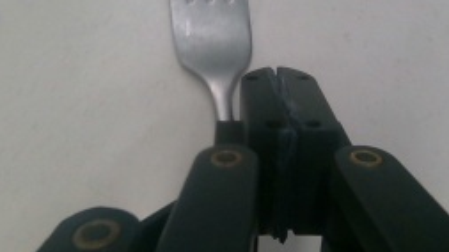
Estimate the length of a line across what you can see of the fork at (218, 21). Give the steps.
Actual span ~ 2.3 cm
Edges: (173, 25), (249, 20)
Span in the image = sqrt((249 - 173)**2 + (25 - 20)**2) = 76 px
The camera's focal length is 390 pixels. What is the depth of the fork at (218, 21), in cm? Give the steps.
Depth = focal length * actual span / span in the image = 390 * 2.3 / 76 = 11.8 cm
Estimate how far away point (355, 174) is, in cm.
7.6
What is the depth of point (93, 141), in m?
0.107
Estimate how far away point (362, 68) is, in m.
0.122
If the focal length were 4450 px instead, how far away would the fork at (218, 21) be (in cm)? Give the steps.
Depth = focal length * actual span / span in the image = 4450 * 2.3 / 76 = 134.7 cm
